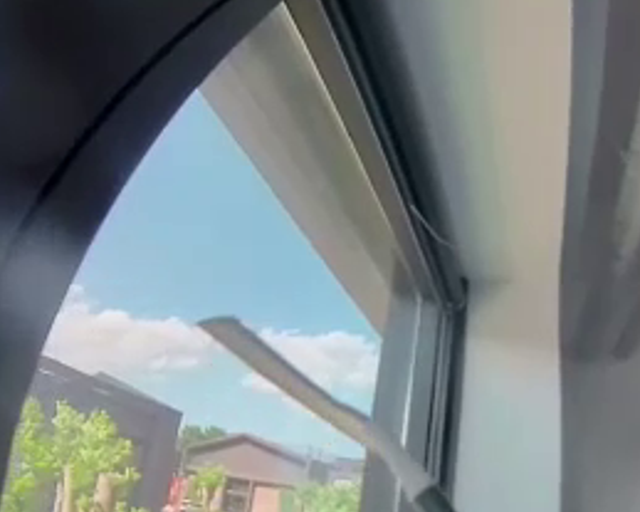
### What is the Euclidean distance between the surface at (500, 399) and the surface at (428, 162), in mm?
541 mm.

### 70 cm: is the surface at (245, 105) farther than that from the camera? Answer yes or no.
No.

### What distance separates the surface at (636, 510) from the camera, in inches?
35.0 in.

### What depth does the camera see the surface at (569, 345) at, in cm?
140.3 cm.

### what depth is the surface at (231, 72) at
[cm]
54.3 cm.

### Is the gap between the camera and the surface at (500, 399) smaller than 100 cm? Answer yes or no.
Yes.

